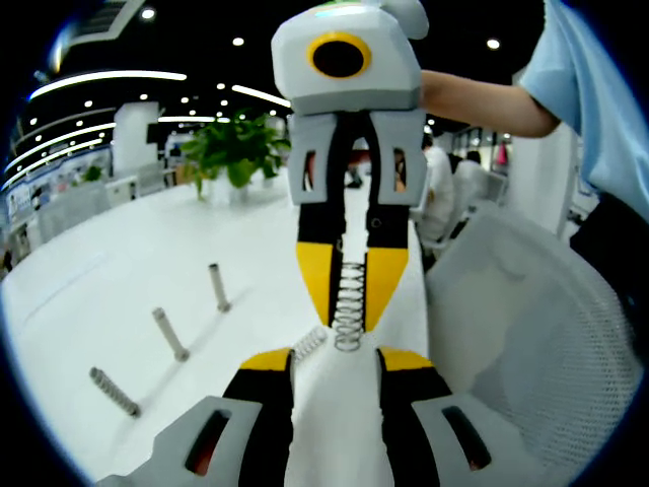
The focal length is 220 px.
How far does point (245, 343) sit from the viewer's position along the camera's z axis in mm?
182

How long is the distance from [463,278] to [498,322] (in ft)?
0.279

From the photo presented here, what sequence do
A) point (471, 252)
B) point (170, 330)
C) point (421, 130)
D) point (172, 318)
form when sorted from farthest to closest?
point (471, 252)
point (172, 318)
point (170, 330)
point (421, 130)

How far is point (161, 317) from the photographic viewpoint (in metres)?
0.124

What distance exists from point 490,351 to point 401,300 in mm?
134

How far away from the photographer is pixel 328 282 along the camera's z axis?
0.111 m

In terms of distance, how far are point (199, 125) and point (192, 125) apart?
0.659ft

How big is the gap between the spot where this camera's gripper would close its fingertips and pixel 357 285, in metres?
0.040

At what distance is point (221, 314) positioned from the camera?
8.34 inches

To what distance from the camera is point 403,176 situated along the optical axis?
106mm

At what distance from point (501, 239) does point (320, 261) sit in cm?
22.7

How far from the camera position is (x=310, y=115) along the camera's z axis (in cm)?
11.3

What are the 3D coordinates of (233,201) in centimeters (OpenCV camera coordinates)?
(-30.6, -14.8, 61.6)

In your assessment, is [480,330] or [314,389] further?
[480,330]

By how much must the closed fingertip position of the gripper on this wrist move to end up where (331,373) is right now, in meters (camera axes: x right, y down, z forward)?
(-0.004, 0.049, 0.048)

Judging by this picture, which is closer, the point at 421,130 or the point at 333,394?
the point at 421,130

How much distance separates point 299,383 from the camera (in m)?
0.152

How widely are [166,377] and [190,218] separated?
18.38 inches

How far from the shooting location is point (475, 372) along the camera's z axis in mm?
146

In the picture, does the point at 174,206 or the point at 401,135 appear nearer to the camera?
the point at 401,135

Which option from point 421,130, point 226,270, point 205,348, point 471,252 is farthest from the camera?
point 226,270

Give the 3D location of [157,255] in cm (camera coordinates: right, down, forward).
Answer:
(-31.9, 1.2, 30.3)

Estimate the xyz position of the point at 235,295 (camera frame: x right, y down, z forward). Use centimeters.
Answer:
(-11.8, 5.8, 24.5)

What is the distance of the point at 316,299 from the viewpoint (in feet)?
0.372

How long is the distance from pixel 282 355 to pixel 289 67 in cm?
14.2

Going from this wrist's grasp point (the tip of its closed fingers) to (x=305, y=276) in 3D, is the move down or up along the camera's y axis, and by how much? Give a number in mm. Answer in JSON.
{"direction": "up", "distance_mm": 44}

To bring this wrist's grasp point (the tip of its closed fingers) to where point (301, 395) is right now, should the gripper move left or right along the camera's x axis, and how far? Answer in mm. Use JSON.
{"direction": "left", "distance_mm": 27}
